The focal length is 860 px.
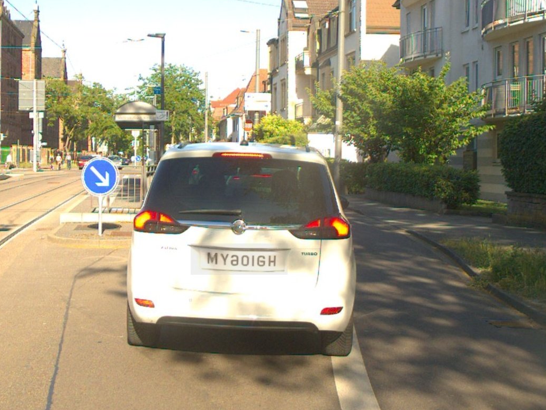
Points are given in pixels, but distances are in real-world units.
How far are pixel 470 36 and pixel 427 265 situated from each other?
2297 centimetres

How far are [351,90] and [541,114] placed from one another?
17.0 meters

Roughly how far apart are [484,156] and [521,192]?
13.0 m

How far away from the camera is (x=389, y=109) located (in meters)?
30.6

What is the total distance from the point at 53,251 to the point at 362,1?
3869cm

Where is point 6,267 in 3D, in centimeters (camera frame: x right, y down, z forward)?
(-366, 82, 1153)

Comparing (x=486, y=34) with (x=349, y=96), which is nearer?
(x=486, y=34)

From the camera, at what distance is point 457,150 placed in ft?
116

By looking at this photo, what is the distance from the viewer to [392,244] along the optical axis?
1615 cm

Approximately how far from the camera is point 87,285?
10.1m

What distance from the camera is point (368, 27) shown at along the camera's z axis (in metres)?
50.0

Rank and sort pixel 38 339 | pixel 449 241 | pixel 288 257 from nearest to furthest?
pixel 288 257 < pixel 38 339 < pixel 449 241

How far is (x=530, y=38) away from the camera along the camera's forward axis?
28.2 meters

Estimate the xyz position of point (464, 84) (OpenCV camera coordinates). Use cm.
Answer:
(630, -380, 2872)

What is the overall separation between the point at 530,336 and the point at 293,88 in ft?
196

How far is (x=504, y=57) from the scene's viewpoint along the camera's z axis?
3000cm

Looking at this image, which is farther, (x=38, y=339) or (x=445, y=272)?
(x=445, y=272)

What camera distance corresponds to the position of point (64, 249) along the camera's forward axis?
14.2 m

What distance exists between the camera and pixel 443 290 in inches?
427

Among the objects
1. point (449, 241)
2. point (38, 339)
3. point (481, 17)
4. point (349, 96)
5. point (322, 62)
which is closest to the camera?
point (38, 339)

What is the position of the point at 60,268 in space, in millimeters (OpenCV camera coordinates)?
(-2918, 828, 11600)

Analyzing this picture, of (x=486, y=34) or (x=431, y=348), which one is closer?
(x=431, y=348)

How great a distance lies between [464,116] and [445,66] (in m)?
7.78
